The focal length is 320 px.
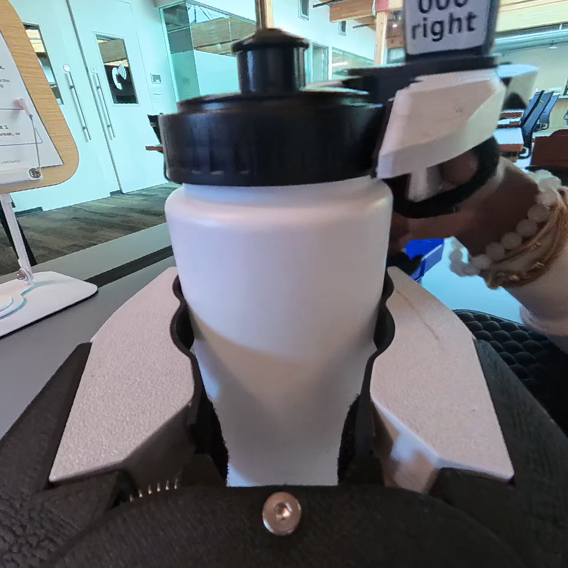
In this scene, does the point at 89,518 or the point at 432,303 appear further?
the point at 432,303

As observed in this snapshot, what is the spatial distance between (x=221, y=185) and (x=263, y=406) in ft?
0.220

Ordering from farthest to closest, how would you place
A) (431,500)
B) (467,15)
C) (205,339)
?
(467,15)
(205,339)
(431,500)

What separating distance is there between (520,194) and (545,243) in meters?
0.031

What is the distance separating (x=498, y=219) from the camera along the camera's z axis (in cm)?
19.0

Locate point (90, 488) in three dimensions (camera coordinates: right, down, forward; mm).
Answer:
(-34, 36, 56)

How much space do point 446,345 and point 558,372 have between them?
237mm

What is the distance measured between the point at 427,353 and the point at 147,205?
454.6 centimetres

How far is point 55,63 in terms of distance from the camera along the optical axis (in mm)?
3939

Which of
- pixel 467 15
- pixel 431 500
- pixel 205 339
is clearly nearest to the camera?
pixel 431 500

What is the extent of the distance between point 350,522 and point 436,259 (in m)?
0.440

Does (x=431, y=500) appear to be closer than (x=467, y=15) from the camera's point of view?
Yes

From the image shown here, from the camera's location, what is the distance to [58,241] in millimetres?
2998

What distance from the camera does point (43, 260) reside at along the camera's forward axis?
2577 mm

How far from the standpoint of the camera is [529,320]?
0.770 feet

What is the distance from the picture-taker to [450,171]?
135mm

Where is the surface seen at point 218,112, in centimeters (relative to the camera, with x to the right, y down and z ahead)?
(-1.4, -3.7, 7.0)

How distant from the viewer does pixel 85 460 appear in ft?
0.196

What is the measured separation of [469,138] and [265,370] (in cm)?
8.3

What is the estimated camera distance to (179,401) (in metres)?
0.070

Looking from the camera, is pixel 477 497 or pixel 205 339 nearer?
pixel 477 497

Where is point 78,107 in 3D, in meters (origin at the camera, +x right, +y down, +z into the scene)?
(-2.647, -2.264, 4.234)

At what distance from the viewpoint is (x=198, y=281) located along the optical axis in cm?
8.9
